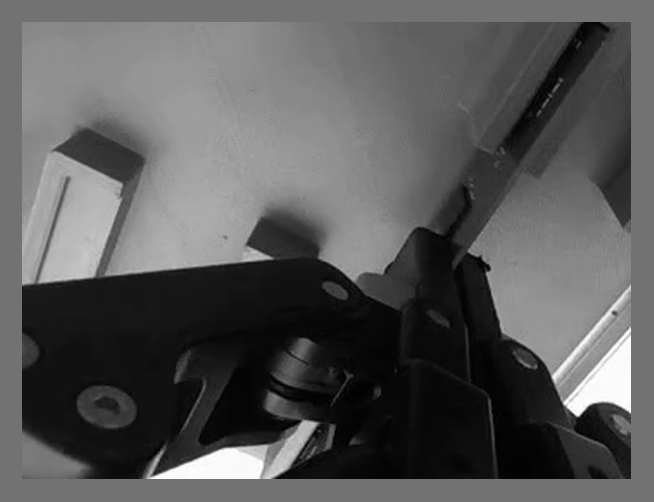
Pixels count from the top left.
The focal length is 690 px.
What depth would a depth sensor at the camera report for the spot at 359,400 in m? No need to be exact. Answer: Looking through the camera, the spot at 359,400 is about 0.12 m away.
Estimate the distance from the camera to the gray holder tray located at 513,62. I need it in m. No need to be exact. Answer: The depth of the gray holder tray located at 513,62 is 0.14 m.
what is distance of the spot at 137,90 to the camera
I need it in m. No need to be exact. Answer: From the lens, the spot at 137,90 is about 0.16 m away.
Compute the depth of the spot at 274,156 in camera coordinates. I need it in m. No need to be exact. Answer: The spot at 274,156 lies at roughly 0.16 m from the camera.
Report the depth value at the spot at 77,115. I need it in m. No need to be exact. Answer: The spot at 77,115 is at a depth of 0.17 m.
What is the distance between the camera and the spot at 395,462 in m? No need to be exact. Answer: The camera depth at the spot at 395,462 is 0.08 m.
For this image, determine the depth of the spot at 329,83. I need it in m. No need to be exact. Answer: In camera coordinates, the spot at 329,83 has a depth of 0.16 m.
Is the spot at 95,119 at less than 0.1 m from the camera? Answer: no
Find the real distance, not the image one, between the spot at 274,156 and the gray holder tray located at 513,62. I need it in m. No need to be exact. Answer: Taking depth into account, the spot at 274,156 and the gray holder tray located at 513,62 are 0.06 m apart.
